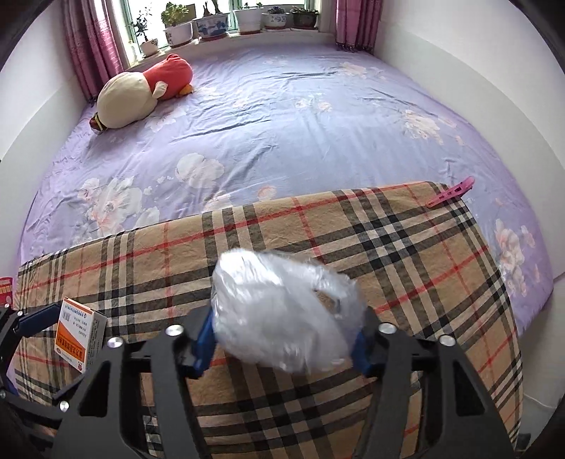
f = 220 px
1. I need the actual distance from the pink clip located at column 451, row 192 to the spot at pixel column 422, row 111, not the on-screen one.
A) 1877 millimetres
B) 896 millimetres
B)
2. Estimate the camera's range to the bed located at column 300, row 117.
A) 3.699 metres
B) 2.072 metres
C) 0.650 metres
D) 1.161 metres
C)
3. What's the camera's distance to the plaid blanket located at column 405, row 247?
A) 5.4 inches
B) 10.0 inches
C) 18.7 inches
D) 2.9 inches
A)
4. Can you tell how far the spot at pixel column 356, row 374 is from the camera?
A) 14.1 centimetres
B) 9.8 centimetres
B)
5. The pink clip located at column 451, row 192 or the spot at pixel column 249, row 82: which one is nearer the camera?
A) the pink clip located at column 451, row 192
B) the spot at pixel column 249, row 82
A)
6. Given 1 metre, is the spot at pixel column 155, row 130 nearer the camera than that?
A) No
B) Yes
B)
